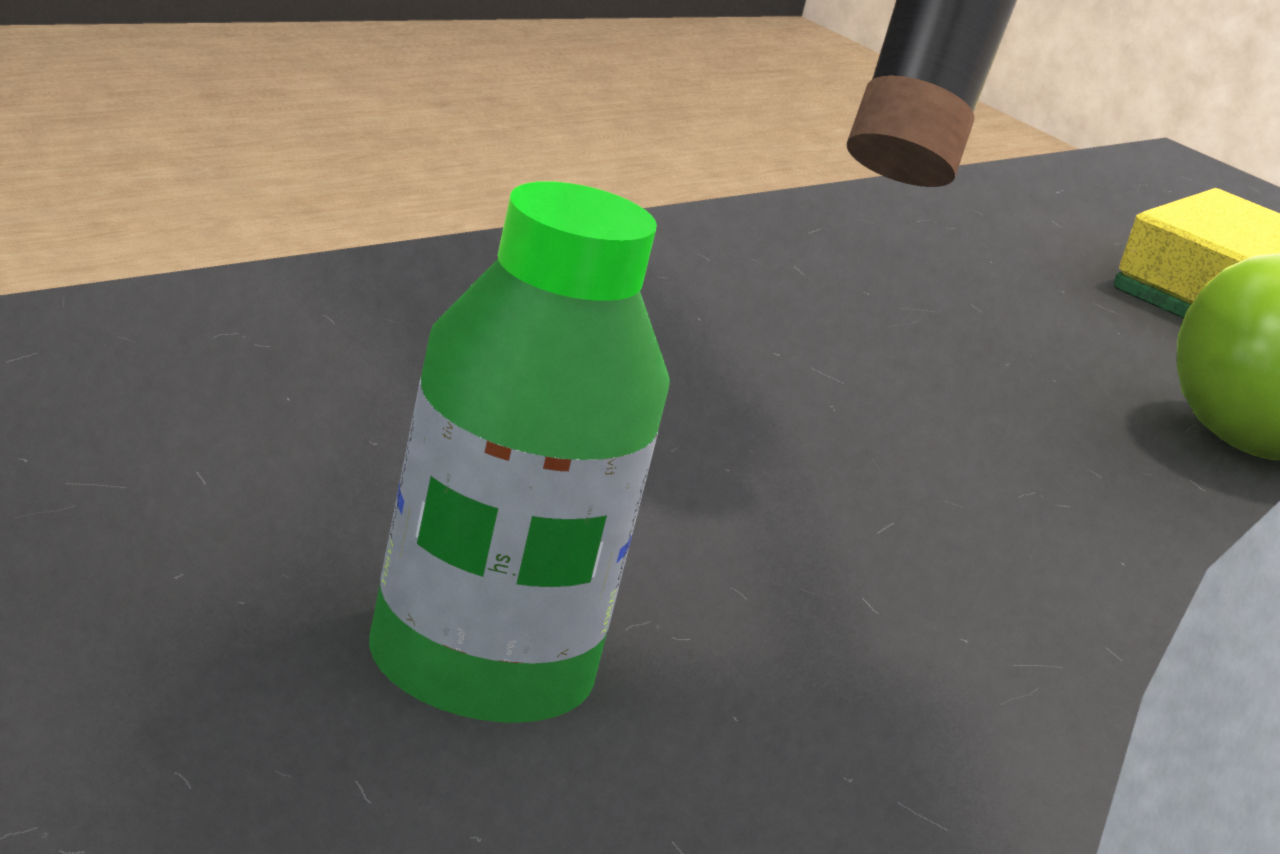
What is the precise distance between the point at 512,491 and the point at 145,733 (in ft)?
0.282

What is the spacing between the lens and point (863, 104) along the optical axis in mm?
570

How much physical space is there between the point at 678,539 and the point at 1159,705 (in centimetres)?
33.8

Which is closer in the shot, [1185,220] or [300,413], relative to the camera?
[300,413]

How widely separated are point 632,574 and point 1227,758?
339 mm

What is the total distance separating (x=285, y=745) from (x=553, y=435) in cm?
8.2

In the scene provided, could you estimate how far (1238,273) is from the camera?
0.672 m

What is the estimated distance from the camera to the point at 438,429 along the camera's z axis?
43.7 cm

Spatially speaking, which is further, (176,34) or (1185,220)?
(176,34)

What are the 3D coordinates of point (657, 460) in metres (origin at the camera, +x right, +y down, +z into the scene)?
(0.005, 0.009, 0.587)

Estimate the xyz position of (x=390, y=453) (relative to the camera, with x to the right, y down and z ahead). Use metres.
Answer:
(-0.064, 0.007, 0.556)

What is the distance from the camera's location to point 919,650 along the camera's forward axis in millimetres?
525

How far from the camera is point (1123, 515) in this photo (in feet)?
2.047

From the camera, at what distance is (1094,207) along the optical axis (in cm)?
89.8

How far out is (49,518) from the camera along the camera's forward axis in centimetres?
49.0

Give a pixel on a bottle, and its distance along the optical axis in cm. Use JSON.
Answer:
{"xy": [525, 465], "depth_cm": 43.0}

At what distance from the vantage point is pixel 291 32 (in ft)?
10.927

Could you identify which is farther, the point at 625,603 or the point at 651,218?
the point at 625,603
